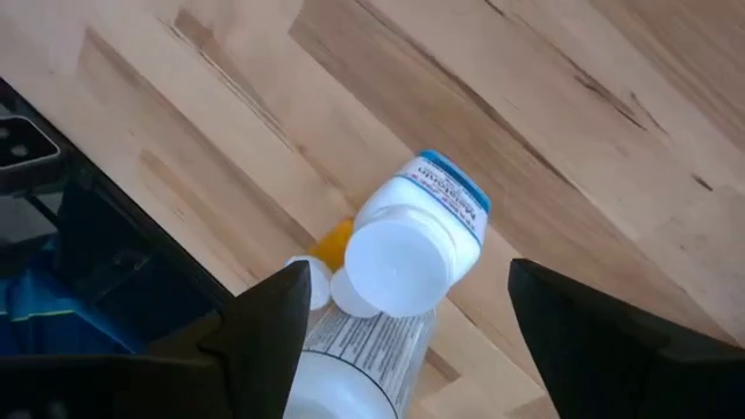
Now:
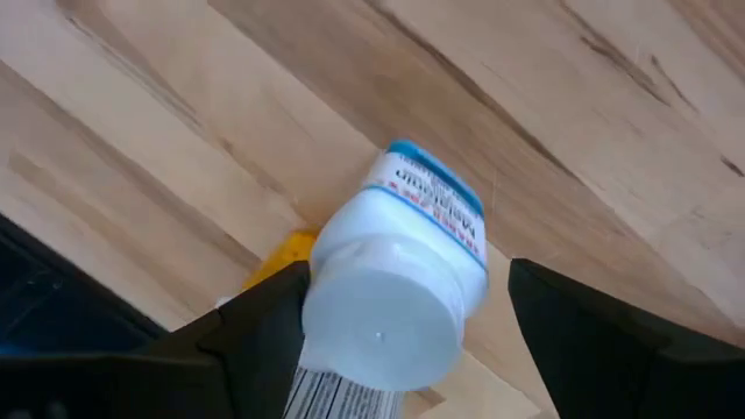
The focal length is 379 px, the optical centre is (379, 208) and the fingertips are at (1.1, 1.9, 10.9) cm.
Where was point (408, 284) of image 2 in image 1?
[416, 235]
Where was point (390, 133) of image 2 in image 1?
[424, 145]
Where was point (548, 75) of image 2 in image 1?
[549, 104]
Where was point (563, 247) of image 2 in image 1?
[563, 244]
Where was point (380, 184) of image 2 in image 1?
[405, 174]
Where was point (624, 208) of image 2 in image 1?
[614, 214]
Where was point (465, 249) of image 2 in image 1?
[463, 225]
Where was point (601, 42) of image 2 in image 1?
[590, 80]
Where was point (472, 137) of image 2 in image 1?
[490, 151]
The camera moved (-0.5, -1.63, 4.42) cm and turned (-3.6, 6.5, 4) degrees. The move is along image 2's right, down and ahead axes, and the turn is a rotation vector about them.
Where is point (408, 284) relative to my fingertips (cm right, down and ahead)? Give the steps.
In image 1: (416, 235)
Lens distortion: small
Corrected for the turn = (416, 235) rotated by (3.6, -6.5, -4) degrees = (374, 210)
Parallax in y = 210 - 284 = -74 px
Pixels from centre = 210 - 208 = 2 px
Depth = (focal length · move down - pixels from centre · move ahead) / parallax = (379 · (-1.63) - 2 · 4.42) / (-74) = (-617.77 - 8.84) / (-74) = -626.61 / (-74) = 8.5 cm
Right of the camera = (x - centre x) · depth / focal length = (408 - 379) · 8.5 / 379 = 0.7 cm
Down from the camera = (y - centre y) · depth / focal length = (284 - 208) · 8.5 / 379 = 1.7 cm
From the fingertips = (right, down, depth) - fingertips = (0.7, 1.7, 8.5) - (1.1, 1.9, 10.9) = (-0.4, -0.2, -2.4) cm
Between the fingers? maybe
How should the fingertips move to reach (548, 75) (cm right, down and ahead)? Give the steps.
In image 1: (549, 104)
Lens distortion: small
Corrected for the turn = (549, 104) rotated by (3.6, -6.5, -4) degrees = (494, 73)
Parallax in x = 494 - 548 = -54 px
Pixels from centre = 494 - 379 = 115 px
Depth = (focal length · move right - pixels from centre · move ahead) / parallax = (379 · (-0.5) - 115 · 4.42) / (-54) = (-189.5 - 508.3) / (-54) = -697.8 / (-54) = 12.9 cm
Right of the camera = (x - centre x) · depth / focal length = (548 - 379) · 12.9 / 379 = 5.8 cm
Down from the camera = (y - centre y) · depth / focal length = (75 - 208) · 12.9 / 379 = -4.5 cm
From the fingertips = (right, down, depth) - fingertips = (5.8, -4.5, 12.9) - (1.1, 1.9, 10.9) = (4.7, -6.4, 2.0) cm
Between the fingers? no
